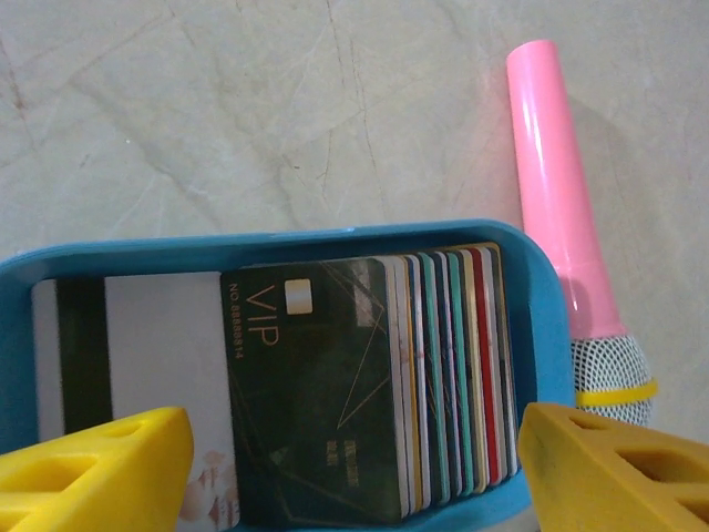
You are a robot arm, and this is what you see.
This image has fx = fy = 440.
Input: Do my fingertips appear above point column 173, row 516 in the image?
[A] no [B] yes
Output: [B] yes
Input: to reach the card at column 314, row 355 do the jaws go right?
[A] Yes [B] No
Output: [B] No
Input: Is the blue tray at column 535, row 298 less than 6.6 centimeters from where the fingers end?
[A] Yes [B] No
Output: [B] No
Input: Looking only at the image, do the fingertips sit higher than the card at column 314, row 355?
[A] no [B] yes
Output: [A] no
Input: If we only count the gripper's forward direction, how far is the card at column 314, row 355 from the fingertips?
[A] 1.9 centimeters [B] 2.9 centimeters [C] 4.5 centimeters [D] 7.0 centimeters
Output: [C] 4.5 centimeters
